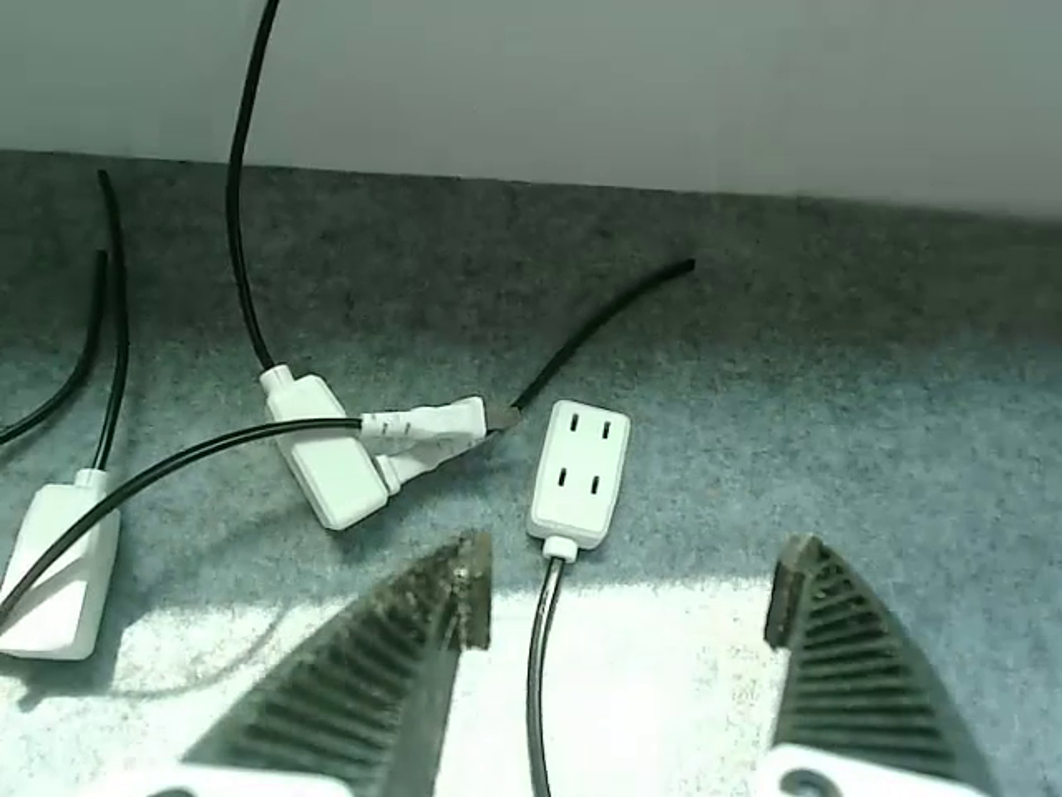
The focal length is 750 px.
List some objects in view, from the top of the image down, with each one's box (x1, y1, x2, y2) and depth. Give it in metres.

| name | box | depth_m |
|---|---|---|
| black cable | [91, 169, 129, 470] | 0.311 |
| black cable | [0, 251, 108, 445] | 0.284 |
| black cable | [513, 259, 695, 412] | 0.357 |
| white electrical plug | [261, 365, 388, 531] | 0.258 |
| white electrical plug | [362, 395, 488, 442] | 0.276 |
| white electrical plug | [529, 400, 631, 561] | 0.291 |
| white electrical plug | [375, 437, 481, 495] | 0.280 |
| white electrical plug | [0, 468, 119, 661] | 0.228 |
| black cable | [526, 556, 564, 797] | 0.286 |

